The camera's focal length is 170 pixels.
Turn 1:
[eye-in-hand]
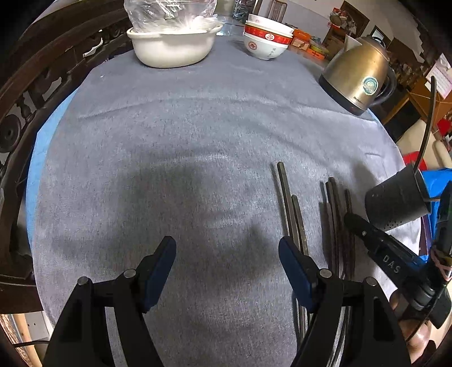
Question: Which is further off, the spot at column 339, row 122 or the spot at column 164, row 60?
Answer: spot at column 339, row 122

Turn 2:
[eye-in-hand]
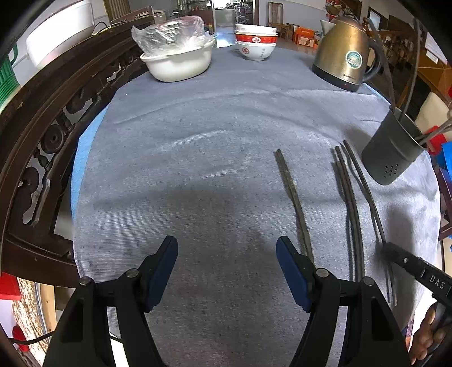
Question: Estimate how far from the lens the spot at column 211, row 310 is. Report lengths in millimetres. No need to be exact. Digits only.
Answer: 134

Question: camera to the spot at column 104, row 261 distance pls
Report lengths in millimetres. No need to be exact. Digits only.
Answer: 154

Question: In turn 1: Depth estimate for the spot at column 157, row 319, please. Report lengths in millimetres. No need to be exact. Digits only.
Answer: 108

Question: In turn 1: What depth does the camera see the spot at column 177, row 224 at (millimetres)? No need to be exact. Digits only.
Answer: 145

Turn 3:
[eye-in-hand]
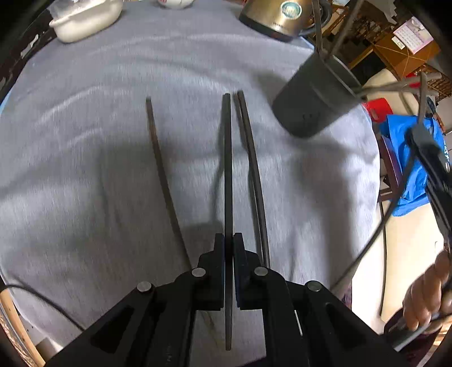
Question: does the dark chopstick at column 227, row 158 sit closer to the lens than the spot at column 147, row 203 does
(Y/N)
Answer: N

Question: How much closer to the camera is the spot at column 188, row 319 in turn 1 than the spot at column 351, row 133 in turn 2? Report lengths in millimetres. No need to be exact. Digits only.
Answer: 122

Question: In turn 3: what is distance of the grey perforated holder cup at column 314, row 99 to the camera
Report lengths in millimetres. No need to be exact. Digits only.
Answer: 151

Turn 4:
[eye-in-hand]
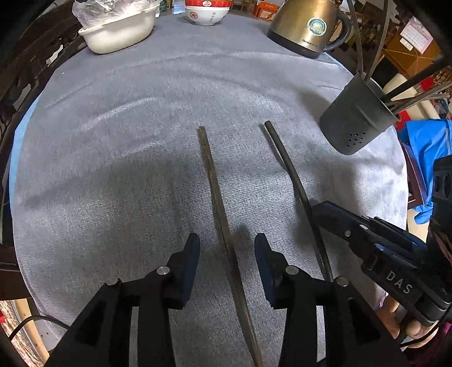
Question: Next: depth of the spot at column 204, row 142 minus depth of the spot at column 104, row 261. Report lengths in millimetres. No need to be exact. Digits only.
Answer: 55

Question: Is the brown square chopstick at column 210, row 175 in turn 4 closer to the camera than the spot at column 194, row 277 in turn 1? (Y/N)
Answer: N

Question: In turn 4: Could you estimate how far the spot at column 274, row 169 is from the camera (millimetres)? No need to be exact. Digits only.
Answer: 181

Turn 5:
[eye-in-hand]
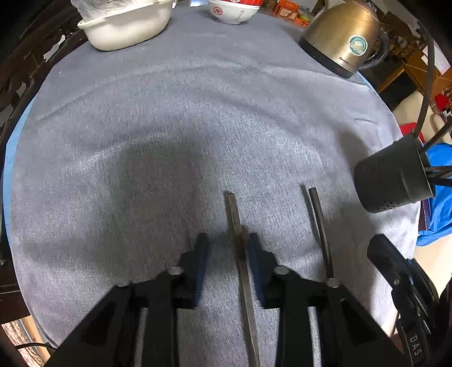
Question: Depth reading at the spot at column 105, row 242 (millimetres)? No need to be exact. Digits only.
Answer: 111

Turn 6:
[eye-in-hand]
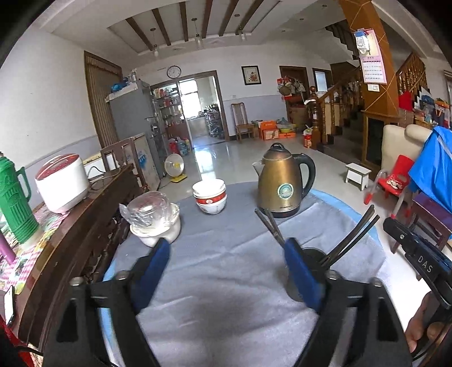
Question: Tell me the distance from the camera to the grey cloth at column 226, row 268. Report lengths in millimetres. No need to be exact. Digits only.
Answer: 426

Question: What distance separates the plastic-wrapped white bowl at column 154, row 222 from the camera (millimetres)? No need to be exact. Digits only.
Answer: 481

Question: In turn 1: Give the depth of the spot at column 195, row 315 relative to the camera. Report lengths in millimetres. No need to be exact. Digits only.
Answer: 116

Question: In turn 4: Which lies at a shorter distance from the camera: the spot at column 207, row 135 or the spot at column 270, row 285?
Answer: spot at column 270, row 285

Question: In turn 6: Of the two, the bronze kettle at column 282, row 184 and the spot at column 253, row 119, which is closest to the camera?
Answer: bronze kettle at column 282, row 184

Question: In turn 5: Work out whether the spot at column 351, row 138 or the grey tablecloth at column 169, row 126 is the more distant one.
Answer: spot at column 351, row 138

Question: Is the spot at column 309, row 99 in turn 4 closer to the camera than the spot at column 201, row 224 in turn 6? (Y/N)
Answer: Y

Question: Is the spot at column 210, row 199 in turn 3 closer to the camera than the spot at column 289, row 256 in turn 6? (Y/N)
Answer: N

